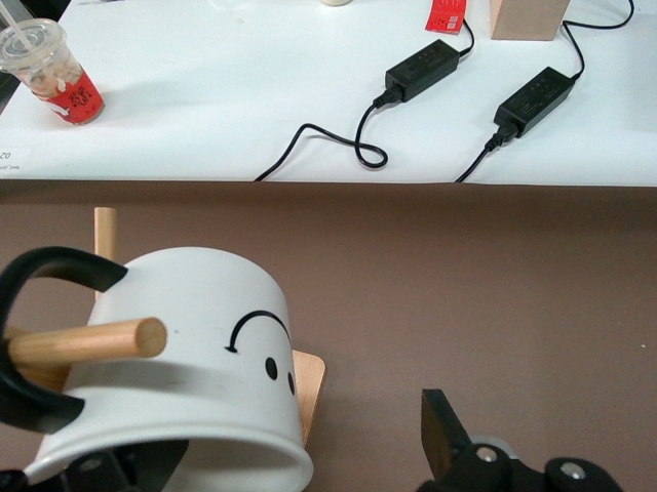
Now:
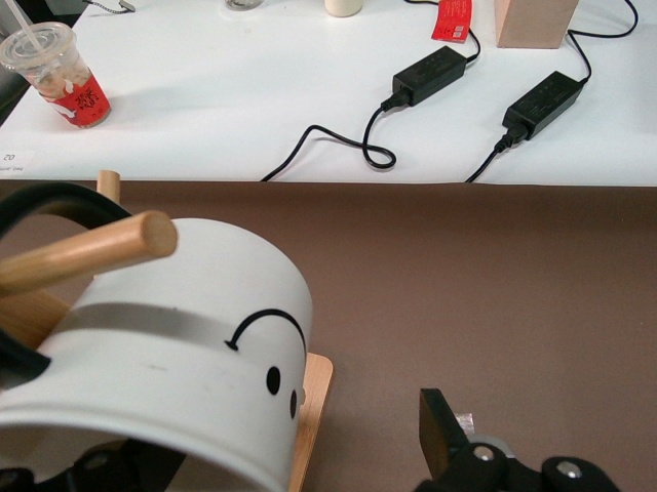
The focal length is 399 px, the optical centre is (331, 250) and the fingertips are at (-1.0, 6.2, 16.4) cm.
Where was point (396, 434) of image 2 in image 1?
[385, 429]
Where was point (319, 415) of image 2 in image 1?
[313, 411]
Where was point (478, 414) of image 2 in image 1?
[463, 410]
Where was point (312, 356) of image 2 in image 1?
[304, 355]
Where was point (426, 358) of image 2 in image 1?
[414, 356]
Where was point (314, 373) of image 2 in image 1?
[307, 372]
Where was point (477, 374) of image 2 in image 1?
[462, 372]
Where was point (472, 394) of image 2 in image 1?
[457, 391]
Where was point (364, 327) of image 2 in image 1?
[355, 327]
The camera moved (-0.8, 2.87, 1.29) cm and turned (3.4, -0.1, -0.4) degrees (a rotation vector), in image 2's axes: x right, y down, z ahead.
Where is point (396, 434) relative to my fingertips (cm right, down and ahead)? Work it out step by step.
In image 1: (385, 429)
Lens distortion: small
Corrected for the turn = (385, 429) rotated by (-3.4, 0.1, 0.4) degrees = (386, 459)
Disparity in y = 459 - 434 = 25 px
Pixels from centre = 459 - 250 = 209 px
Depth = (focal length * move down - pixels from centre * move ahead) / disparity = (399 * 2.87 - 209 * 1.29) / 25 = (1145.13 - 269.61) / 25 = 875.52 / 25 = 35.0 cm
Right of the camera: about 5.8 cm
Down from the camera: about 16.3 cm
Offset = (right, down, depth) - fingertips = (5.8, 16.3, 35.0) - (-1.0, 6.2, 16.4) = (6.8, 10.1, 18.6) cm
If I closed now, would that point be between the fingertips? no
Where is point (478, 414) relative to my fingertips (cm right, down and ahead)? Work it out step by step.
In image 1: (463, 410)
Lens distortion: small
Corrected for the turn = (463, 410) rotated by (-3.4, 0.1, 0.4) degrees = (466, 439)
Disparity in y = 439 - 414 = 25 px
Pixels from centre = 439 - 250 = 189 px
Depth = (focal length * move down - pixels from centre * move ahead) / disparity = (399 * 2.87 - 189 * 1.29) / 25 = (1145.13 - 243.81) / 25 = 901.32 / 25 = 36.1 cm
Right of the camera: about 13.5 cm
Down from the camera: about 15.1 cm
Offset = (right, down, depth) - fingertips = (13.5, 15.1, 36.1) - (-1.0, 6.2, 16.4) = (14.5, 8.9, 19.7) cm
If I closed now, would that point be between the fingertips? no
